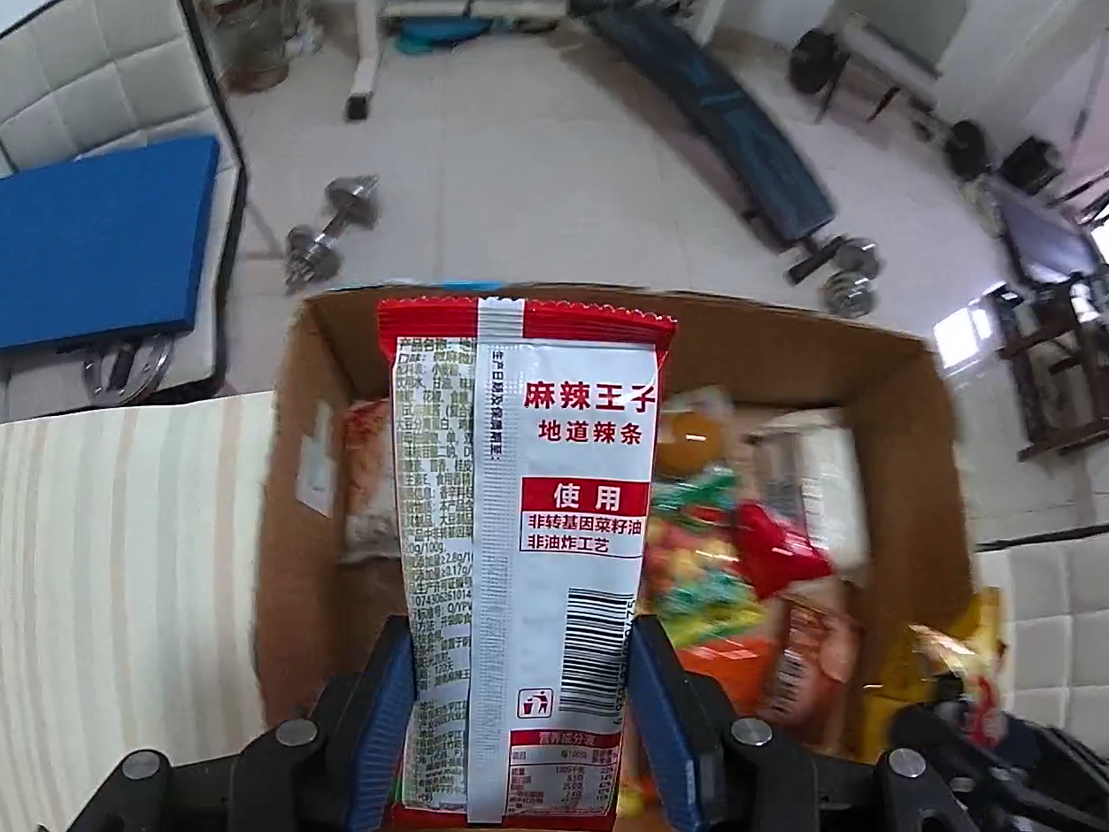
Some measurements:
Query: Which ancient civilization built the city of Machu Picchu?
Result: The Inca
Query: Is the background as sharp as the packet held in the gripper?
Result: No, the held packet is fairly sharp while much of the background is blurry.
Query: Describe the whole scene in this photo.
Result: A gripper holds up a packaged snack above an open cardboard box containing assorted colourful packets. Around the box are white quilted seats and a striped fabric surface. Exercise equipment, including dumbbells and a padded bench, is on the pale tiled floor behind.
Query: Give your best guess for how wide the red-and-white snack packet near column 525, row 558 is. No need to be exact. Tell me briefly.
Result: Probably around 5 cm.
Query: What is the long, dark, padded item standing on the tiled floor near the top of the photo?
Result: An exercise bench
